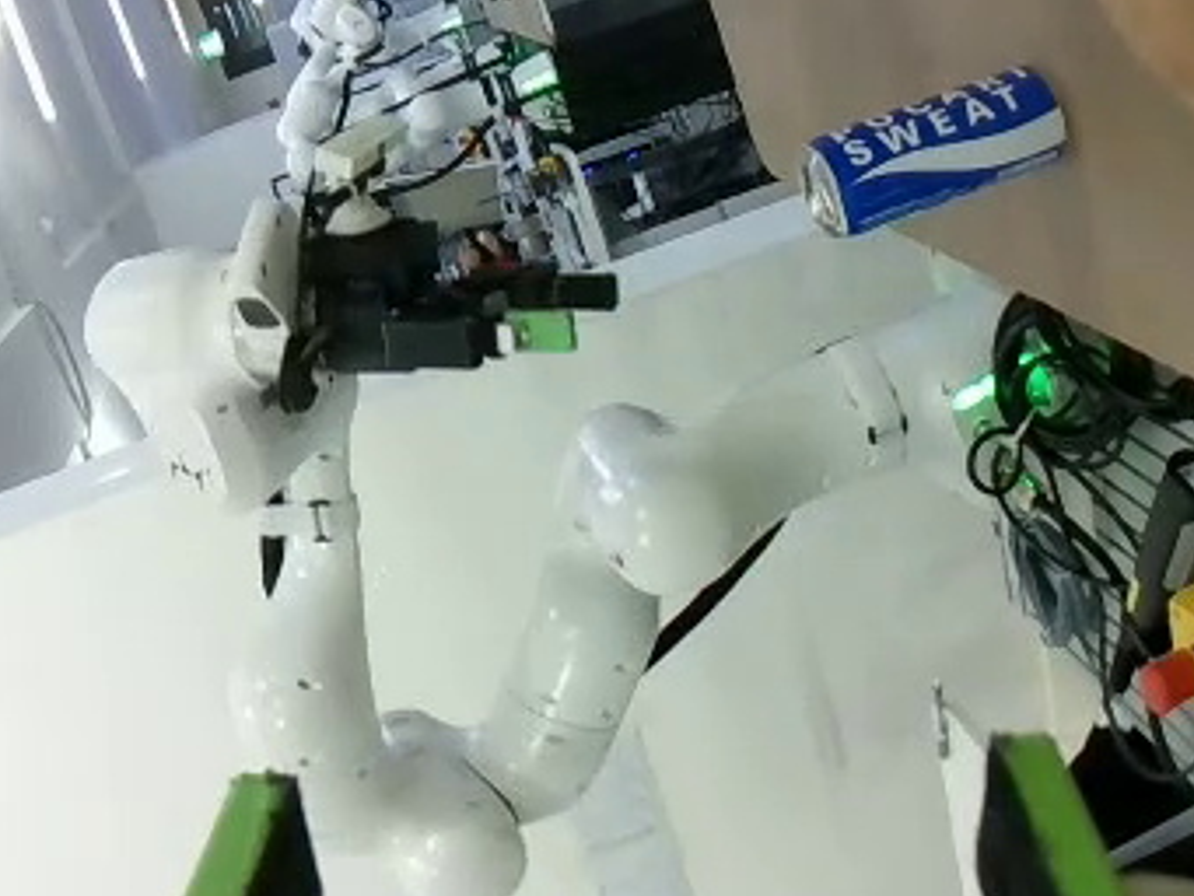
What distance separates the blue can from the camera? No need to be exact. 595 mm
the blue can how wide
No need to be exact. 49 mm
